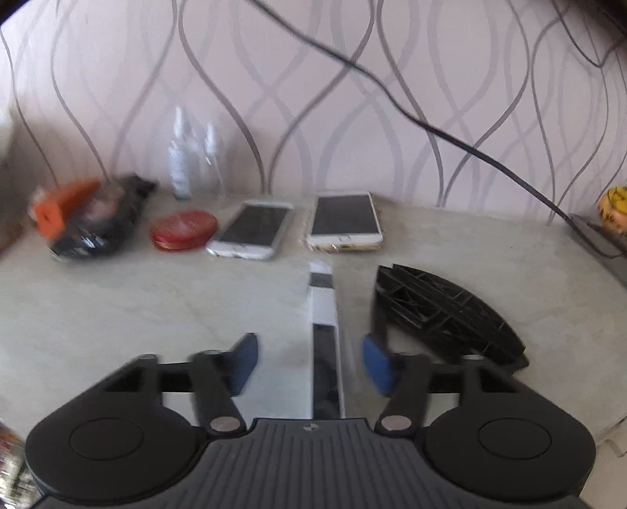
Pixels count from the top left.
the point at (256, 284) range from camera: 9.4 in
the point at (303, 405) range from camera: 5.8 in
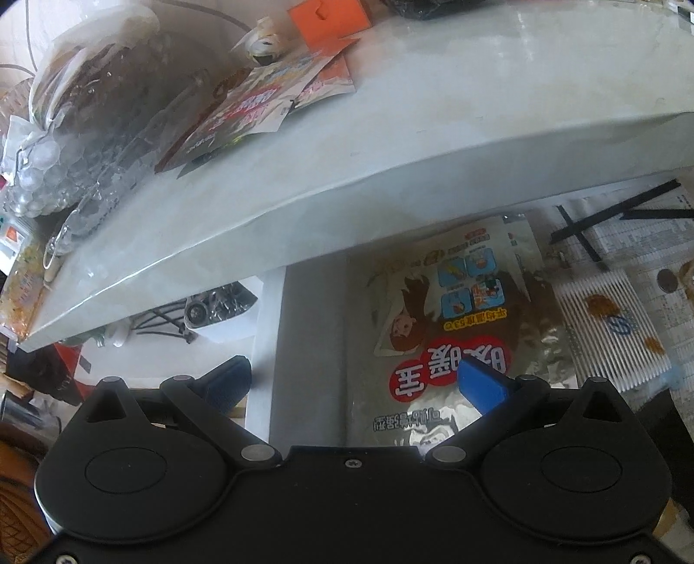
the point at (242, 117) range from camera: 7.2 in
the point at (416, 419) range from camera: 6.3 in
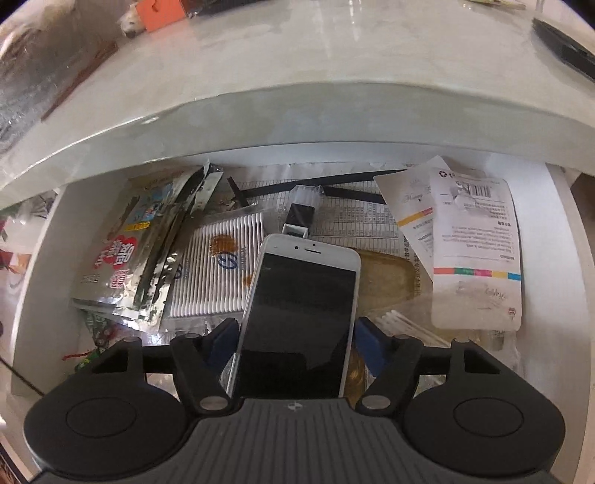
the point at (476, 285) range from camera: 5.4 in
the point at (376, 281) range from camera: 6.7 in
